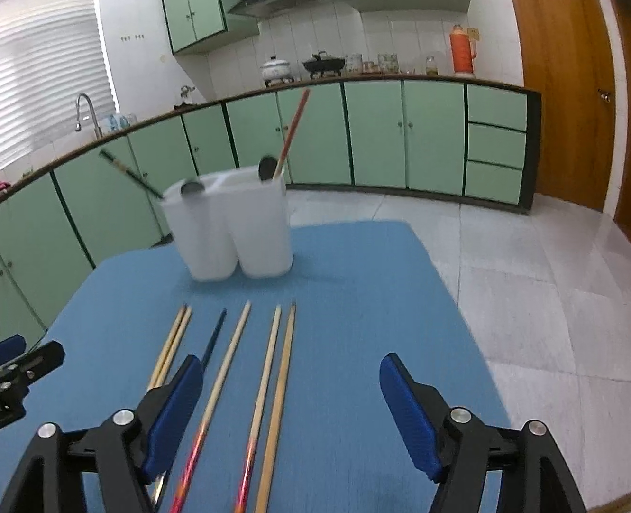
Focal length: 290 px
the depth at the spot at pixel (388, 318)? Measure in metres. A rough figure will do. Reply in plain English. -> Roughly 0.3 m from the viewpoint.
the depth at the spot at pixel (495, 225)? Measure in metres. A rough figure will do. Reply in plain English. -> Roughly 1.4 m from the viewpoint.
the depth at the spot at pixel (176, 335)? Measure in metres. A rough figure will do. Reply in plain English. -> Roughly 0.3 m from the viewpoint.
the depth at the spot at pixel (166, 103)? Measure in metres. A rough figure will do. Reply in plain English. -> Roughly 2.0 m from the viewpoint.
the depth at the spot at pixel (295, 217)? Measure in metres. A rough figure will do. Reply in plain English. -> Roughly 1.7 m from the viewpoint.
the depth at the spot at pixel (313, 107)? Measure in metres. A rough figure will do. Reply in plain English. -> Roughly 1.7 m from the viewpoint.
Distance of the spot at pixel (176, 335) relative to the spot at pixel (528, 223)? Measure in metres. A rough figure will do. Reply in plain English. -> Around 1.9 m, point to point.
